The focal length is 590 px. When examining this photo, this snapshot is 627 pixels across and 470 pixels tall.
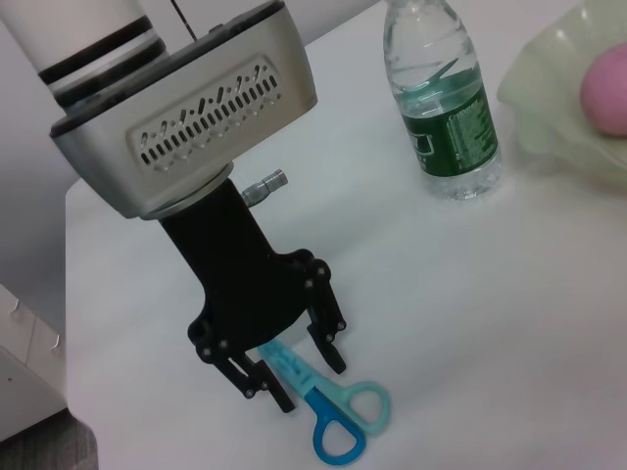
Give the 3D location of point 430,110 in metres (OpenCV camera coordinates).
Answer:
(0.074, -0.085, 0.399)

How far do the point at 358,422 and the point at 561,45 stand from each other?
1.084 feet

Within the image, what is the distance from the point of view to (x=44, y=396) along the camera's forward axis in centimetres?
157.6

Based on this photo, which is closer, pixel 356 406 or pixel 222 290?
pixel 222 290

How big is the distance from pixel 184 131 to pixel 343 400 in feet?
0.643

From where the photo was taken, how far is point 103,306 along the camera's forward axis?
0.546m

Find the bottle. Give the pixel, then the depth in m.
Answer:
(443, 98), 0.394 m

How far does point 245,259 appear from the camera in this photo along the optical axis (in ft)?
0.997

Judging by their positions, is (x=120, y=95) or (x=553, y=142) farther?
(x=553, y=142)

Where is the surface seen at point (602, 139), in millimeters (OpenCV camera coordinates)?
(203, -70, 431)

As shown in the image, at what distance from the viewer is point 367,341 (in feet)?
1.288

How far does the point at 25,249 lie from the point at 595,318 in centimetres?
73.0

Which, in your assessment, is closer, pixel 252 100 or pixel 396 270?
pixel 252 100

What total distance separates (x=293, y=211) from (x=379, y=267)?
0.126 meters

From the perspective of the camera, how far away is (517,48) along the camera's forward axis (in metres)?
0.578

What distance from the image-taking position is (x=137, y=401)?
0.438 metres

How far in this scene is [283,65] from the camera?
0.258 metres

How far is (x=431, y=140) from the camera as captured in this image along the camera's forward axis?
1.363ft
